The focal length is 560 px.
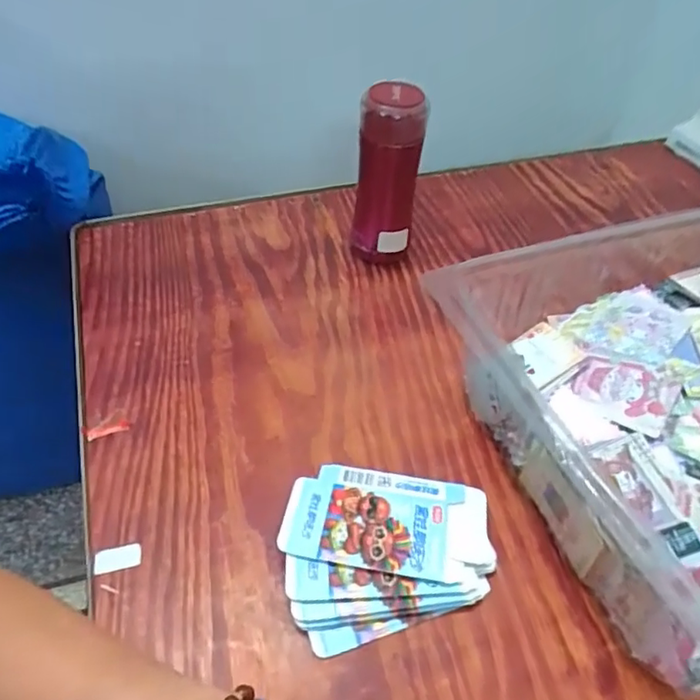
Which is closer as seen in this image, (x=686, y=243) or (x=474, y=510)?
(x=474, y=510)

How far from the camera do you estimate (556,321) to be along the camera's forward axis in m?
0.513

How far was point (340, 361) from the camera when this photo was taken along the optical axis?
1.826 feet

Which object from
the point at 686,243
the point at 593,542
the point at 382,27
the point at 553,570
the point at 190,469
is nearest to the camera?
the point at 593,542

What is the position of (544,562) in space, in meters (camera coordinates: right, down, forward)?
(0.148, 0.162, 0.427)

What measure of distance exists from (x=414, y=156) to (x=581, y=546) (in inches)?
15.24

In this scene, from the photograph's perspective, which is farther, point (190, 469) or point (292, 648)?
point (190, 469)

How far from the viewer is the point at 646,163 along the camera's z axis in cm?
86.8

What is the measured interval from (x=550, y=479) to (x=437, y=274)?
17.9 centimetres

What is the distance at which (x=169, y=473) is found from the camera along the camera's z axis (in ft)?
1.523

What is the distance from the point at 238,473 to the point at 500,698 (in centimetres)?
24.9

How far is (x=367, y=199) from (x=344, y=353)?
166mm

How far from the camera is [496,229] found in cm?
72.0

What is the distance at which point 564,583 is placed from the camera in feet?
1.362

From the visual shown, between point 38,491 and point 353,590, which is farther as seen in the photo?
point 38,491

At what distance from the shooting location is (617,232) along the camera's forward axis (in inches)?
19.50

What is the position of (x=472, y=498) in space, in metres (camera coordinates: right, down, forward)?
(0.098, 0.118, 0.445)

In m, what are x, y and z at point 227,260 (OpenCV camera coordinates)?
(-0.145, -0.107, 0.667)

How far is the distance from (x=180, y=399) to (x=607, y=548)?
36.7cm

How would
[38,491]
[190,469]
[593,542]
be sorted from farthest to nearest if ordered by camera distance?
[38,491] → [190,469] → [593,542]

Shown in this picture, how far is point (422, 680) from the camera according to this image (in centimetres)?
36.7

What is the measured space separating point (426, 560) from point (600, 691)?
5.29 inches

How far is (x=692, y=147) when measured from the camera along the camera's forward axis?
0.884m
